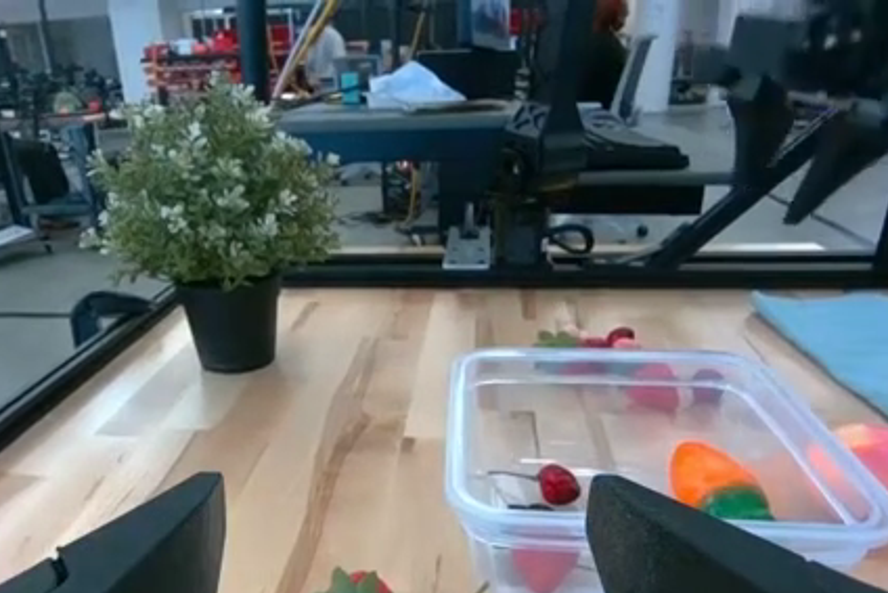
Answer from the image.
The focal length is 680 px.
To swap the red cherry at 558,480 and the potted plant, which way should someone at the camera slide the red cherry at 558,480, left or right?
left
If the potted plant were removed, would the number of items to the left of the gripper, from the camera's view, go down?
yes
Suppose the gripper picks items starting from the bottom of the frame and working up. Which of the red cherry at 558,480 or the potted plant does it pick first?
the red cherry
